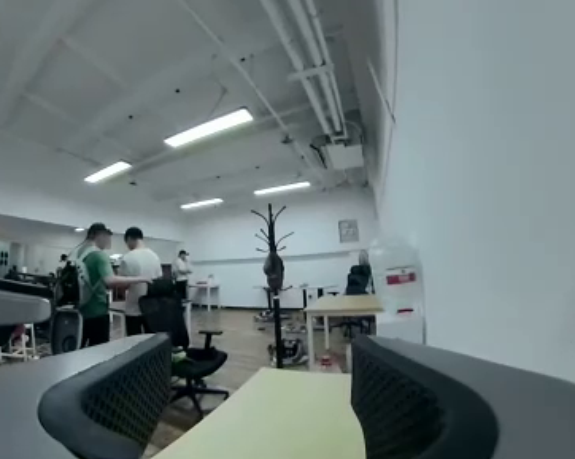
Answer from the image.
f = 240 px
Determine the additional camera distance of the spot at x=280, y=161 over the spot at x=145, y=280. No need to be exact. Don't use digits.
two hundred eighty-six centimetres
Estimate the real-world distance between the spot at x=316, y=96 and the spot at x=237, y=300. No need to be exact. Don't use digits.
five hundred forty-six centimetres
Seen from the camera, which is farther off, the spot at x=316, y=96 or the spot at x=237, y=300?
the spot at x=237, y=300
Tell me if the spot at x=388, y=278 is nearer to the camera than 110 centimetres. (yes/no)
no
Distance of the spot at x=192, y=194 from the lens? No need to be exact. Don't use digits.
five hundred eighty-four centimetres
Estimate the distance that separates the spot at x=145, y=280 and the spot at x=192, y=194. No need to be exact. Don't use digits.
four hundred twenty-five centimetres
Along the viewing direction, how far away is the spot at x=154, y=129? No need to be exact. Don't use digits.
three hundred forty-five centimetres
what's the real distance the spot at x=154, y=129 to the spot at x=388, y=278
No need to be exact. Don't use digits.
three hundred ninety-nine centimetres
